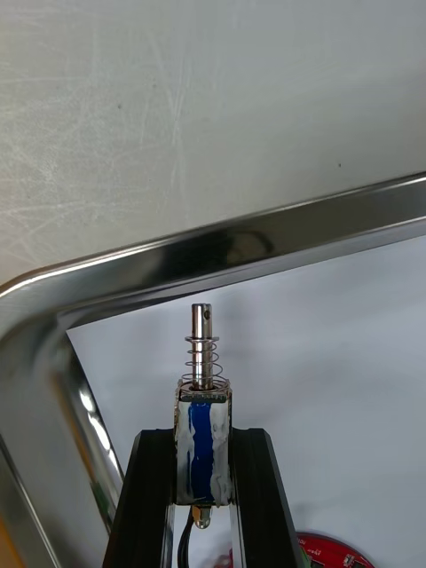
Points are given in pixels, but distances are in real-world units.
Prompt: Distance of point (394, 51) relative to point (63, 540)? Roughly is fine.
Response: ~19 centimetres

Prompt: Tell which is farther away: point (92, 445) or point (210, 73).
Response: Point (92, 445)

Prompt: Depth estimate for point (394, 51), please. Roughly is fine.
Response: ~11 centimetres

